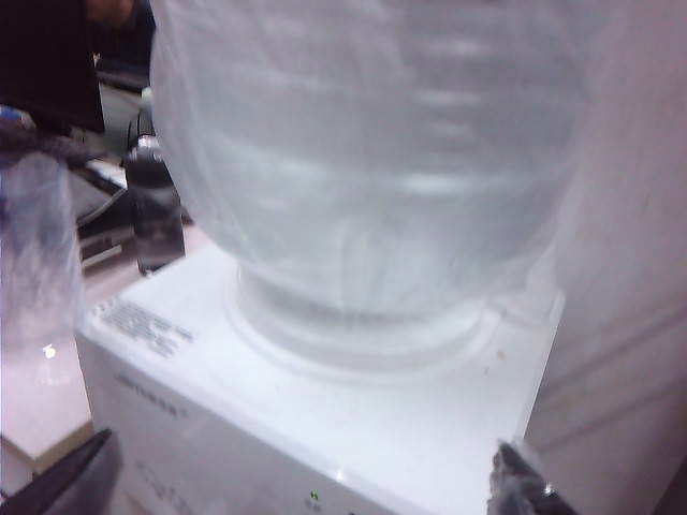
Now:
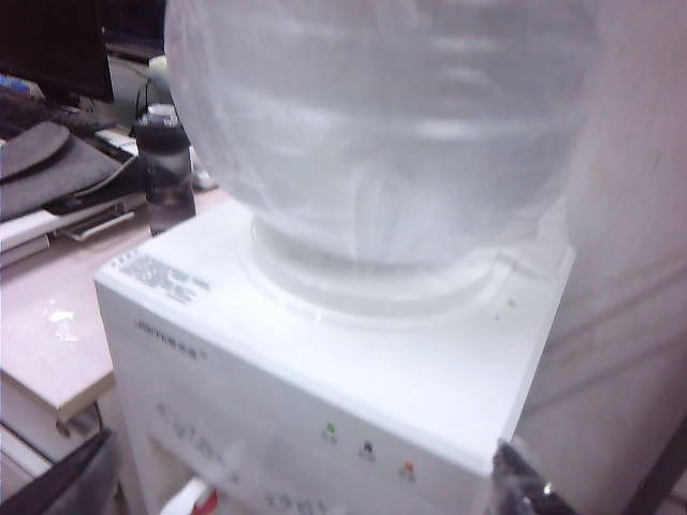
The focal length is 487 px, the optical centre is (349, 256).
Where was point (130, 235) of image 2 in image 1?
[117, 269]
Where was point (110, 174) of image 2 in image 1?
[97, 207]
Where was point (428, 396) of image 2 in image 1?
[415, 458]
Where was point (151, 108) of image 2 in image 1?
[142, 141]
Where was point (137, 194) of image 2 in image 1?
[126, 228]
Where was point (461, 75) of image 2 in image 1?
[446, 132]
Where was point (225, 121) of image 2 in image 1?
[207, 171]
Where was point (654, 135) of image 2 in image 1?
[643, 183]
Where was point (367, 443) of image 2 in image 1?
[351, 512]
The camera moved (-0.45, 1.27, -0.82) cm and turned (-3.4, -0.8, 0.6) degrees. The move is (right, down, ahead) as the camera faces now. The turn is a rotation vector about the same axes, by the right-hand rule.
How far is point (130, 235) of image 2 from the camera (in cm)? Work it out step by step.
Match in image 1: (117, 269)
Lens distortion: small
With the camera's turn undone = (117, 269) rotated by (3.4, 0.8, -0.6) degrees = (125, 242)
Parallax in y = 242 - 235 = 7 px, too small to triangulate
Depth ~ 78.5 cm
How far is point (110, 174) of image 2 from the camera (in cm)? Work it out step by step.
Match in image 1: (97, 207)
Lens distortion: small
With the camera's turn undone = (97, 207) rotated by (3.4, 0.8, -0.6) degrees = (103, 181)
Parallax in x = 103 - 110 = -7 px, too small to triangulate
Depth ~ 79.5 cm
